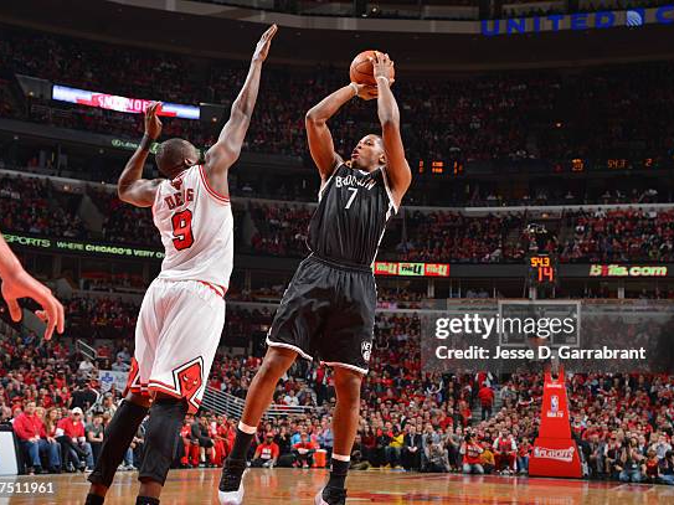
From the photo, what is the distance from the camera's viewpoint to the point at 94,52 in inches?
1578

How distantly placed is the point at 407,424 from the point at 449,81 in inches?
1021

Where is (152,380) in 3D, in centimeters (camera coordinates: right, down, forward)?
(-93, 64, 461)

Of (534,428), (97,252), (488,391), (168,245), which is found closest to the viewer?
(168,245)

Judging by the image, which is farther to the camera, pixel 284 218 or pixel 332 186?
pixel 284 218

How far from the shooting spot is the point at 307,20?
39090mm

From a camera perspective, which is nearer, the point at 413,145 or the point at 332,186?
the point at 332,186

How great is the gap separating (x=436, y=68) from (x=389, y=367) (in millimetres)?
19483

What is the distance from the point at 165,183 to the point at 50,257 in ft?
106

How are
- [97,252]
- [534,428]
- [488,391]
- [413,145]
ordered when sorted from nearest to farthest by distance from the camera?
[534,428] → [488,391] → [97,252] → [413,145]

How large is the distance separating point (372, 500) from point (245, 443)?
16.1 feet

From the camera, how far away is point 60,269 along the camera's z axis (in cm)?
3610

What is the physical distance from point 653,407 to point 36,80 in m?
26.5

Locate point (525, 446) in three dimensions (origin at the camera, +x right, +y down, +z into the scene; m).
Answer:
(4.12, 4.23, 19.85)

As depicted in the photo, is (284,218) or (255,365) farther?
(284,218)

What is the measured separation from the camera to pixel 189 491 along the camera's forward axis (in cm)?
1011

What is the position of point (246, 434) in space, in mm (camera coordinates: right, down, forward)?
(-515, 1037, 5197)

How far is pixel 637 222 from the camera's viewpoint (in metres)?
35.3

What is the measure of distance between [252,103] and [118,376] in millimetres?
20550

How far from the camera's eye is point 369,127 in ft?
132

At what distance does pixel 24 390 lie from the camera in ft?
60.5

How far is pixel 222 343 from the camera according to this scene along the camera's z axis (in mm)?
32699

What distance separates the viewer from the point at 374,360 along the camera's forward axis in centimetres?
2980
